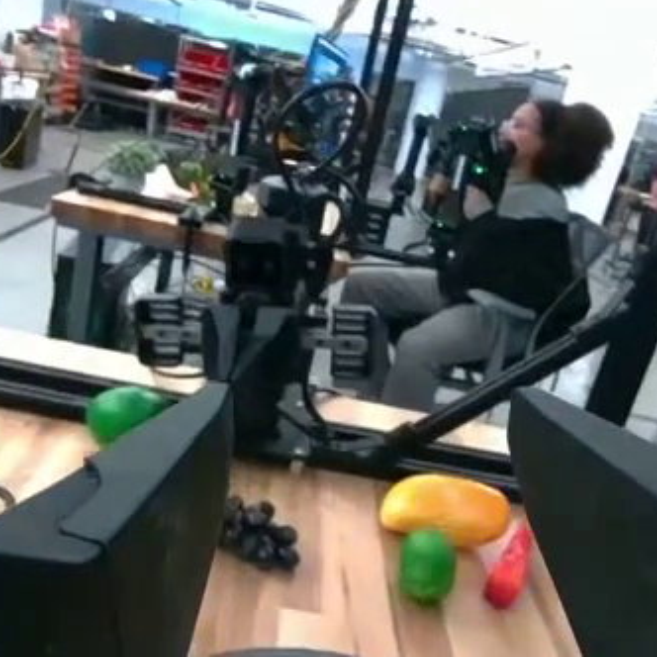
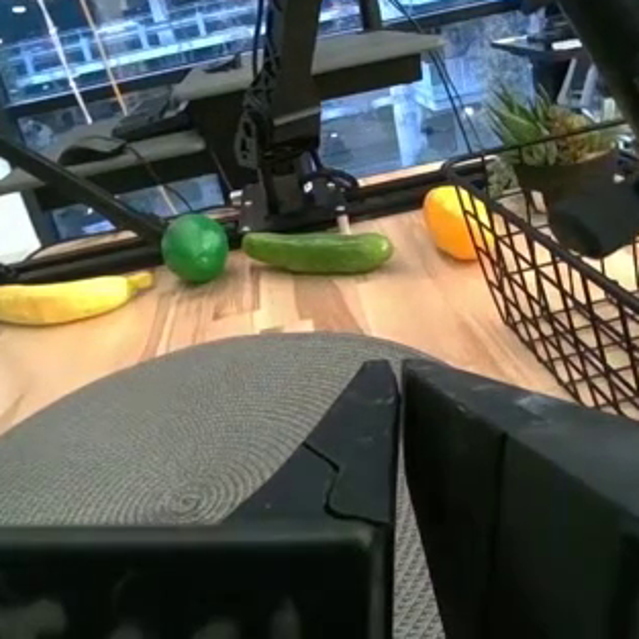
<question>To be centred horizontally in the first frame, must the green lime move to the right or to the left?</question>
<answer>left</answer>
